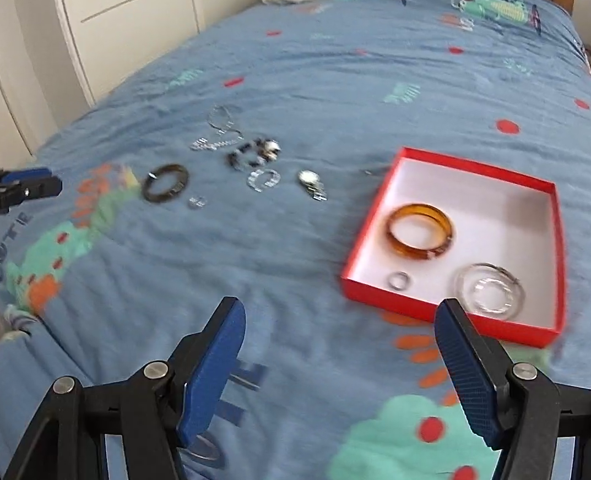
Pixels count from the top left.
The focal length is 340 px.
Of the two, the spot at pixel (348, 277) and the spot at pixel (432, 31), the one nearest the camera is the spot at pixel (348, 277).
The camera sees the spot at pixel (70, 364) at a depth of 32 centimeters.
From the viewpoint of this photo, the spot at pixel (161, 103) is 66 centimeters away.
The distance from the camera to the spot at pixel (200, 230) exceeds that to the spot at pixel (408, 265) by 8 centimeters.
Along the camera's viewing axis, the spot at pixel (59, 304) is 37 centimeters out.
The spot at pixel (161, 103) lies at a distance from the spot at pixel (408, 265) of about 62 centimeters.
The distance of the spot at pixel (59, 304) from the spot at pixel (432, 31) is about 112 centimeters.
